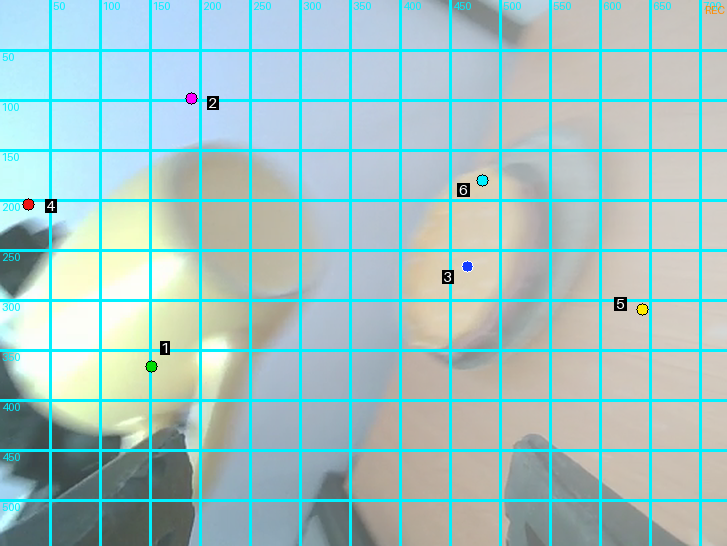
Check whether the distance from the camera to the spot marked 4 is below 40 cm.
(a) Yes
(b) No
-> (b)
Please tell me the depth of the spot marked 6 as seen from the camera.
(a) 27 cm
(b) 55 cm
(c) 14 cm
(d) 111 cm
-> (b)
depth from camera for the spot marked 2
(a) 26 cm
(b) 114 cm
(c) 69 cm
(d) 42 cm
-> (c)
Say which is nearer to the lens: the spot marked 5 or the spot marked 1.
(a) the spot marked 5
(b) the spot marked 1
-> (b)
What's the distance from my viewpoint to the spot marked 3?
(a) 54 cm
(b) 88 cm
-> (a)
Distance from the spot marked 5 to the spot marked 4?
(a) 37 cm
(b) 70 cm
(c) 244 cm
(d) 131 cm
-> (b)
